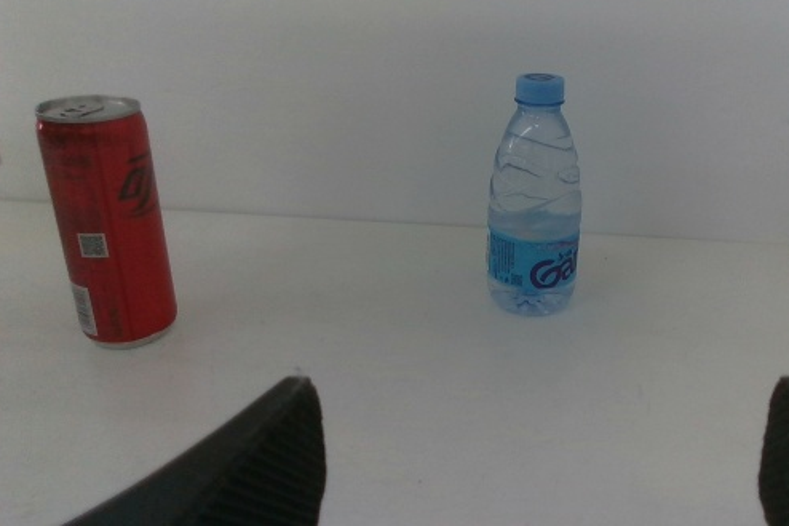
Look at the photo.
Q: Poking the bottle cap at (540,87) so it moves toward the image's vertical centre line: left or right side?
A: right
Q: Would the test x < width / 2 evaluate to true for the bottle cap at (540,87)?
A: no
